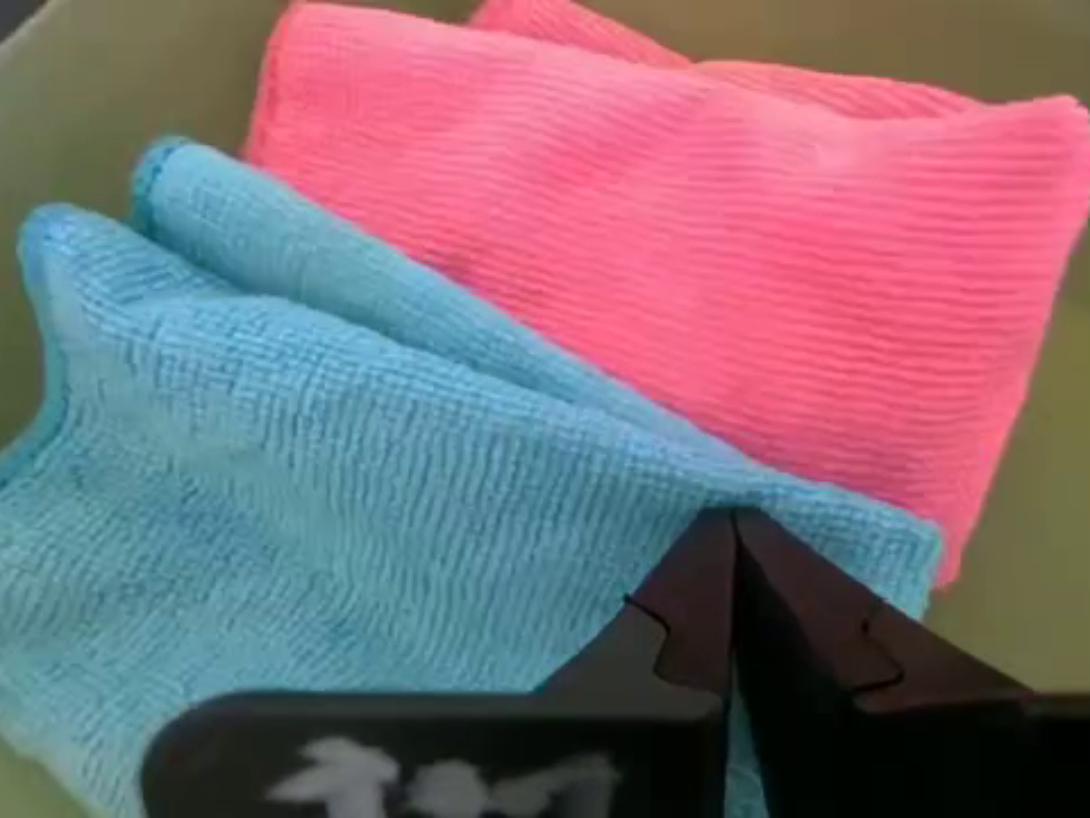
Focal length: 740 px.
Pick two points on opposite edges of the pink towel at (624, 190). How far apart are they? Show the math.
Physical size ≈ 14.4 cm
Endpoints: (267, 51), (1036, 351)
Size in pixels = √((1036 - 267)² + (351 - 51)²) = 825 px
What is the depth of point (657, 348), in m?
0.119
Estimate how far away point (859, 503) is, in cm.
10.6
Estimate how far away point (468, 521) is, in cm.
10.9
